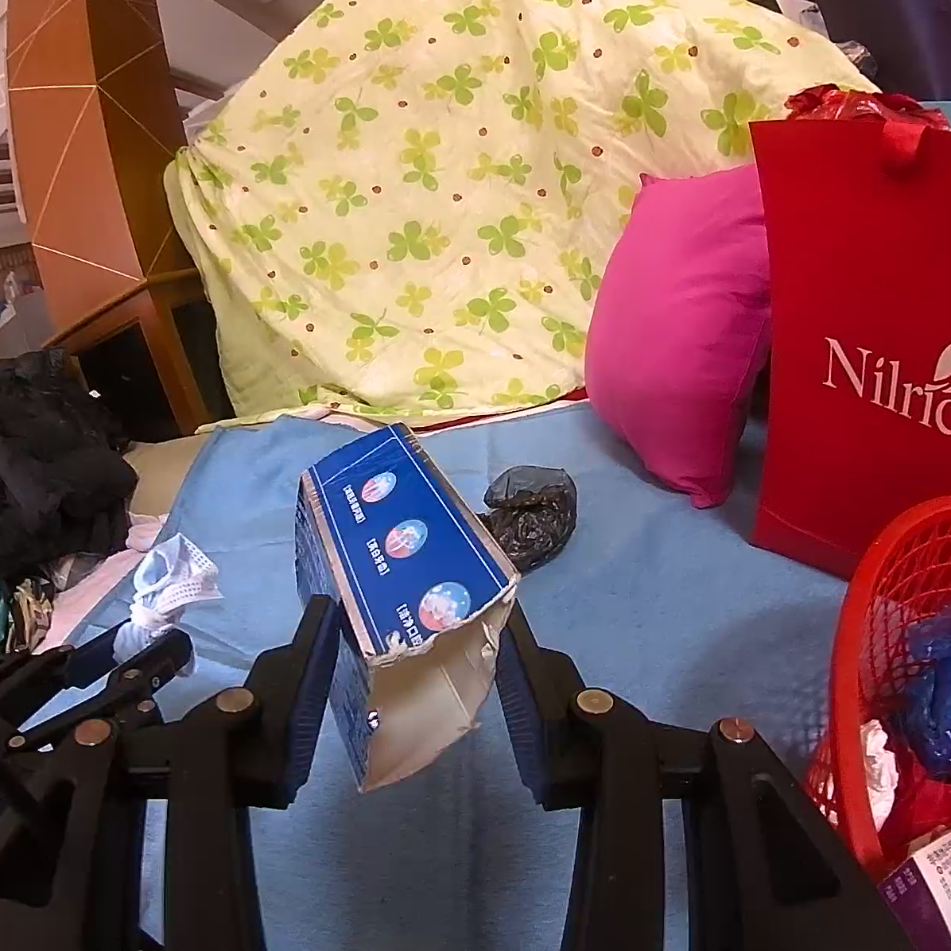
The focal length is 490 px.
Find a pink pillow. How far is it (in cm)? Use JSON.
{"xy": [680, 327], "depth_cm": 41.2}
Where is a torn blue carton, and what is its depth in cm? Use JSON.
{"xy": [389, 540], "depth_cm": 11.3}
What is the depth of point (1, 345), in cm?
304.0
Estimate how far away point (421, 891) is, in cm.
19.2
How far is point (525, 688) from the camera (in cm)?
8.1
